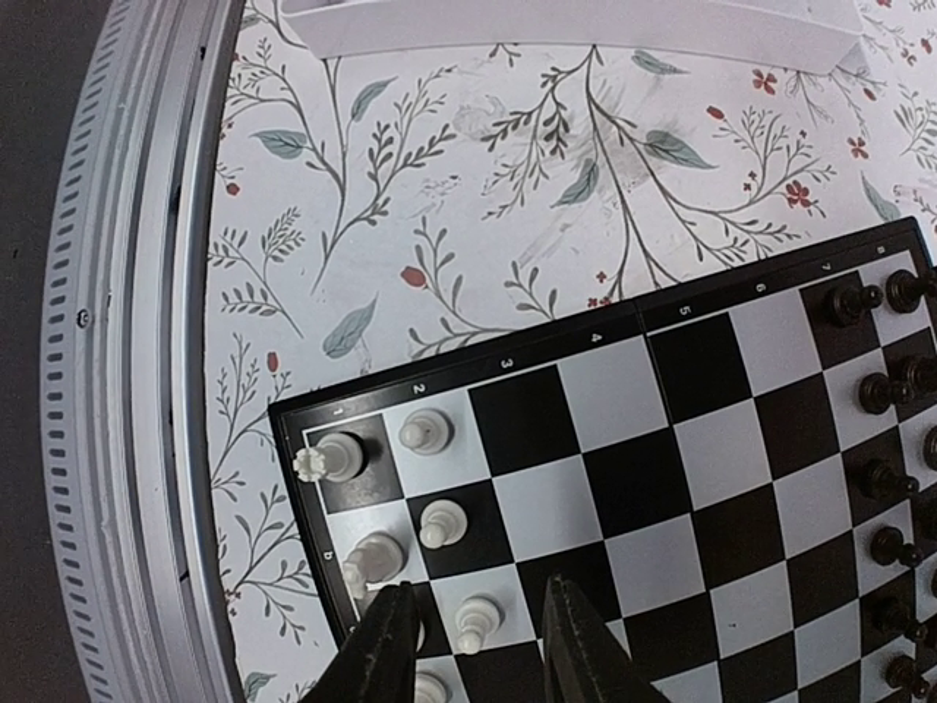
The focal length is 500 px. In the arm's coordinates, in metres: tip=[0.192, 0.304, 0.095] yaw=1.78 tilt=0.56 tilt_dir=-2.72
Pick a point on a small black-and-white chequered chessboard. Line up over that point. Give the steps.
Small black-and-white chequered chessboard: at (644, 484)
Going straight down, the gripper lands at: (504, 523)
Error right in the image ≈ 0.049 m
Error up in the image ≈ 0.012 m
Image right, in the arm's axes = (cos(yaw), sin(yaw)) = (cos(1.78), sin(1.78)) = (-0.208, 0.978)
Image up, in the arm's axes = (-sin(yaw), cos(yaw)) = (-0.978, -0.208)
Move = error right × image right + error up × image up = 0.049 × (-0.208, 0.978) + 0.012 × (-0.978, -0.208) = (-0.022, 0.045) m
New position = tip + move = (0.192, 0.304) + (-0.022, 0.045) = (0.170, 0.349) m
Length of the move = √((-0.022)² + 0.045²) = 0.050 m
Lined up before the move (within 0.02 m)? 0.050 ≥ 0.02, so no
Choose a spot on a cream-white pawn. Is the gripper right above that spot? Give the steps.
Cream-white pawn: at (472, 623)
Going straight down, the gripper lands at: (504, 523)
Error right in the image ≈ -0.011 m
Error up in the image ≈ -0.036 m
Image right, in the arm's axes = (cos(yaw), sin(yaw)) = (cos(1.78), sin(1.78)) = (-0.208, 0.978)
Image up, in the arm's axes = (-sin(yaw), cos(yaw)) = (-0.978, -0.208)
Move = error right × image right + error up × image up = -0.011 × (-0.208, 0.978) + (-0.036) × (-0.978, -0.208) = (0.037, -0.003) m
New position = tip + move = (0.192, 0.304) + (0.037, -0.003) = (0.229, 0.301) m
Length of the move = √(0.037² + (-0.003)²) = 0.037 m
Lined up (within 0.02 m)? 0.037 ≥ 0.02, so no
